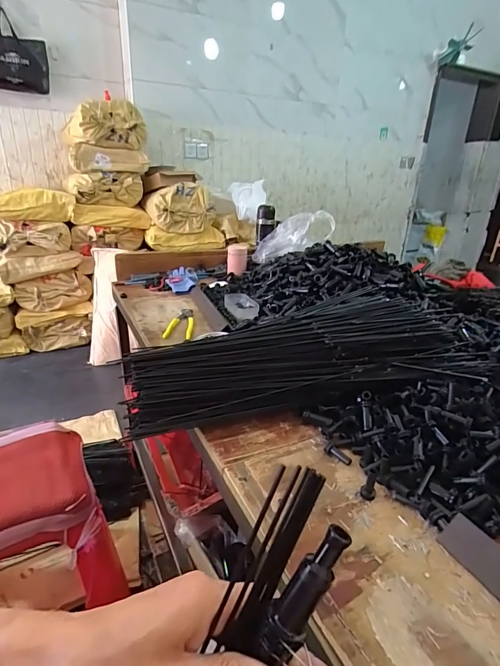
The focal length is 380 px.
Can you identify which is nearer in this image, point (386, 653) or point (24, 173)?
point (386, 653)

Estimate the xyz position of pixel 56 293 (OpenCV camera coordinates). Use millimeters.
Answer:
(-1086, -224, 2151)

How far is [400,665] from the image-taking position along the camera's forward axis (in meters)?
0.304

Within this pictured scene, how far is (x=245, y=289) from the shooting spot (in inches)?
44.27

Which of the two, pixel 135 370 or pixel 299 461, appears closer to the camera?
pixel 299 461

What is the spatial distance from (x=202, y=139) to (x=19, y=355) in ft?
5.460

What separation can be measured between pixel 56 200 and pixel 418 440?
2.112 m

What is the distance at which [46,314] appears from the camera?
214.2cm

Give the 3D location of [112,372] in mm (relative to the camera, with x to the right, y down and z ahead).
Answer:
(-737, 214, 2051)

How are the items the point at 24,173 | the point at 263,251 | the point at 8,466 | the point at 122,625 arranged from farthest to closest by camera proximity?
the point at 24,173 → the point at 263,251 → the point at 8,466 → the point at 122,625

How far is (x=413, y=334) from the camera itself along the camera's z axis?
647 mm

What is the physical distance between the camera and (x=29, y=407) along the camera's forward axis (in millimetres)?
1828

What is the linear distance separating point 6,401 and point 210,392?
1706mm

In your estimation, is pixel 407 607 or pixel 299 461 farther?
pixel 299 461

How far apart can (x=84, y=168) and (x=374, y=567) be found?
2.259 metres

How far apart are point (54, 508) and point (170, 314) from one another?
1.607ft

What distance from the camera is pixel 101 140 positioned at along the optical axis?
77.79 inches

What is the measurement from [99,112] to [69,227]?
60.0 cm

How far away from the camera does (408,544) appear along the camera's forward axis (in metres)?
0.403

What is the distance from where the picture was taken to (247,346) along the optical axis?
1.984 ft

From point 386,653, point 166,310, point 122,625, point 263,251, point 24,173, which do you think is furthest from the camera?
point 24,173

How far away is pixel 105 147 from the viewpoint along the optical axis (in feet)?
6.549

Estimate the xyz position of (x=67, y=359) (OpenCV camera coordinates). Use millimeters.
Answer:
(-1000, 145, 2097)
